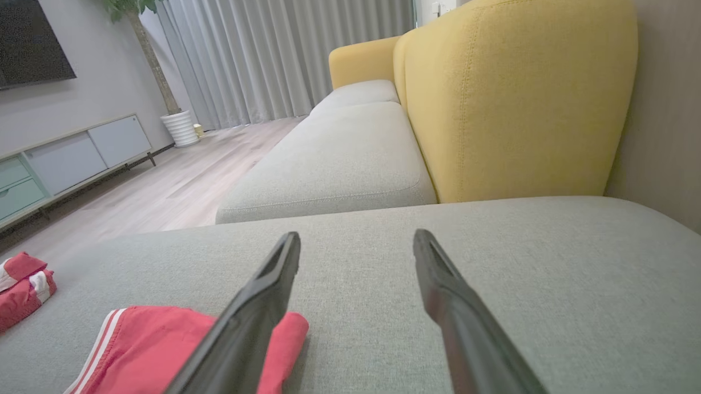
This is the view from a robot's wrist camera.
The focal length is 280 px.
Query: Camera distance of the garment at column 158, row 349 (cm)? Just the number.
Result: 24.4
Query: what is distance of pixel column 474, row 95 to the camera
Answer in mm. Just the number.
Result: 492
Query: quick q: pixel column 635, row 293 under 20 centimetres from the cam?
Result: no
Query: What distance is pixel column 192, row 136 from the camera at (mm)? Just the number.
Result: 3367
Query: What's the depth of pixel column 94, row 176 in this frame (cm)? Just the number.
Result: 213.8
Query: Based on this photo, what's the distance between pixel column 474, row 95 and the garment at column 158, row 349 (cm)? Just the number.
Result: 55.8
